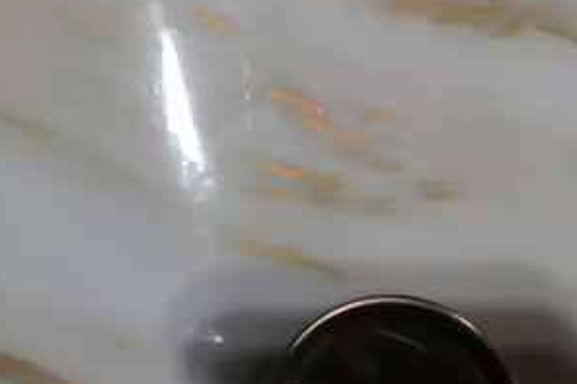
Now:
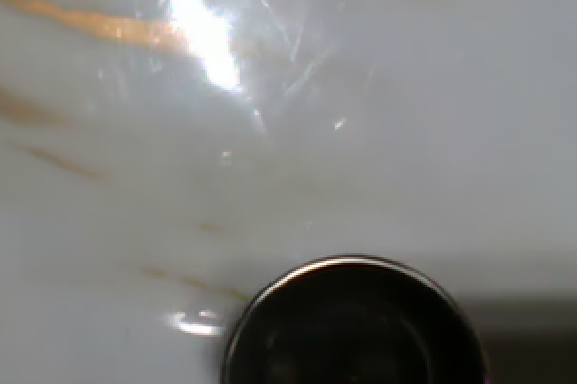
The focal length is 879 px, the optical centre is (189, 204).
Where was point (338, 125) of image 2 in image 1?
out of view
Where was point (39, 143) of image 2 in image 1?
out of view
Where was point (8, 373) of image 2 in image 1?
out of view
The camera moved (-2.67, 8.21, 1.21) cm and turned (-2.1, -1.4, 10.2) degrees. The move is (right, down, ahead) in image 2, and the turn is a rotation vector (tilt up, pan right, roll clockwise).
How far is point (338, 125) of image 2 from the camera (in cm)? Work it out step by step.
Same point in image 1: out of view, so can't triangulate
Estimated depth ≈ 21.3 cm
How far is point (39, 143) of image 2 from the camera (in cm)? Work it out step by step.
Same point in image 1: out of view, so can't triangulate
Estimated depth ≈ 21.6 cm
